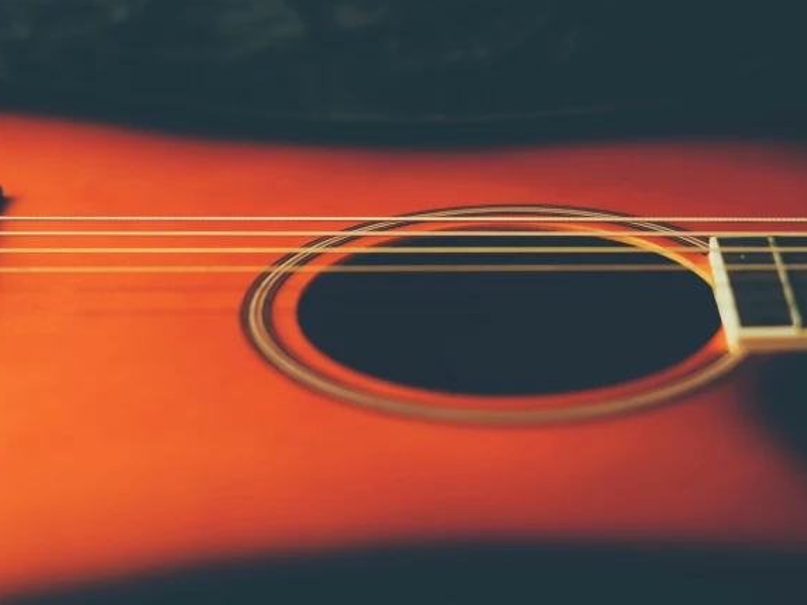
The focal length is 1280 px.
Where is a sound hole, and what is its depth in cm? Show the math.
Location: (510, 318)
Endpoints: (301, 320), (718, 318)
Apparent size = √((718 − 301)² + (320 − 318)²) = 417 px
True size ≈ 10.7 cm
Distance from the camera = focal length × true size / apparent size = 1280 × 10.7 / 417 = 32.8 cm
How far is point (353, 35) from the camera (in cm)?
37.6
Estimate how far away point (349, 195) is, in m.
0.32
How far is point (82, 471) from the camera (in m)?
0.24
